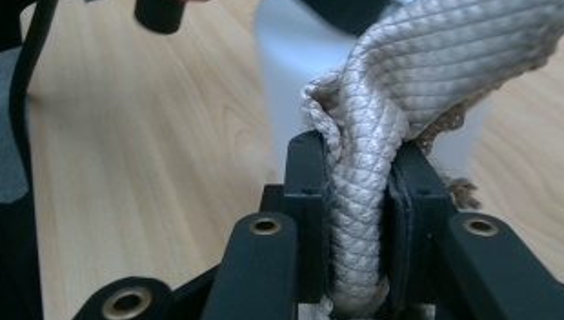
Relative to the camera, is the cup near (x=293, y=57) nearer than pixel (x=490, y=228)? no
